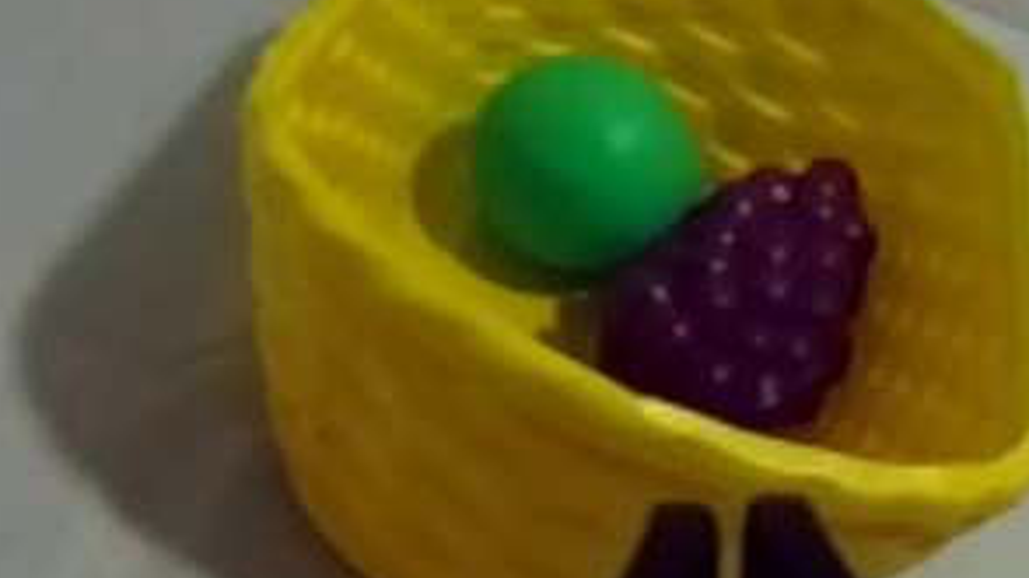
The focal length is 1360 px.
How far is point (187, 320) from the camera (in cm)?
35.0
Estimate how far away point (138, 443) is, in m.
0.314
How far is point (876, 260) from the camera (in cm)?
39.0
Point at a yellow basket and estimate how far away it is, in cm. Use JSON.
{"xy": [484, 464], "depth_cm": 25.4}
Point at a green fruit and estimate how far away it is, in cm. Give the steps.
Location: (589, 180)
Opposite edges: (484, 223), (670, 99)
Size in the image = sqrt((670 - 484)^2 + (223 - 99)^2) = 224 px
Physical size: about 6.6 cm
Distance from the camera = focal length * physical size / size in the image = 1360 * 6.6 / 224 = 40.1 cm
